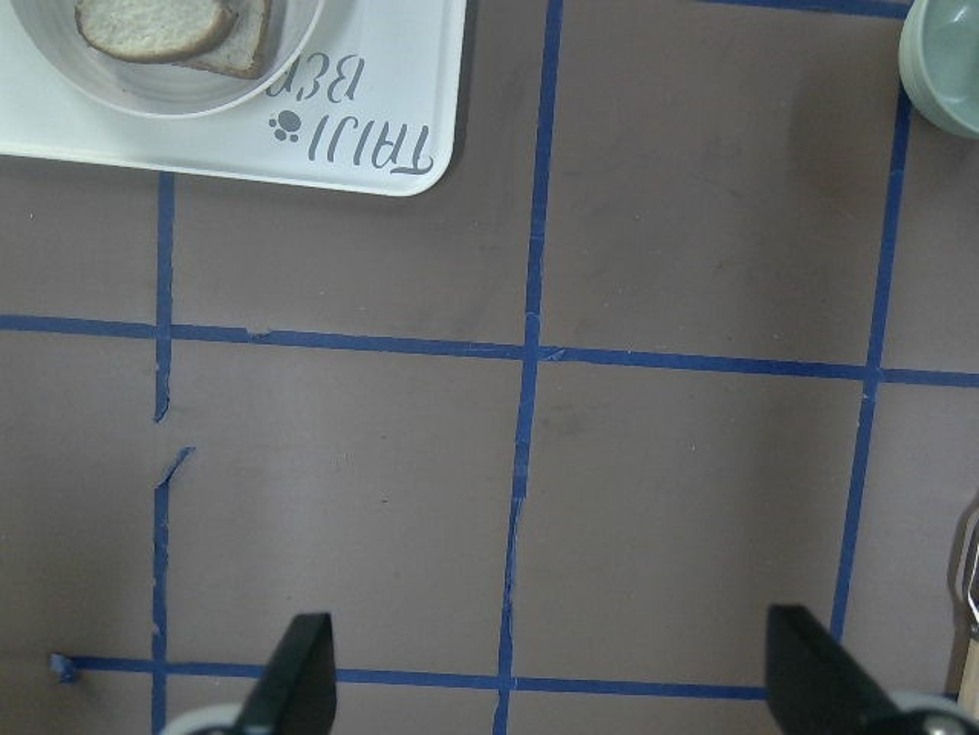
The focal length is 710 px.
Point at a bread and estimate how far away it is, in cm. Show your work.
Pixel: (147, 31)
Edges: (80, 31), (230, 31)
Apparent size = 230 - 80 = 150 px
Physical size ≈ 8.8 cm
Distance from the camera = focal length · physical size / apparent size = 710 · 8.8 / 150 = 41.7 cm
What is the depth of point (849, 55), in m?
0.461
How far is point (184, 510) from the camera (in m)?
0.484
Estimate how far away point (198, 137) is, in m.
0.456
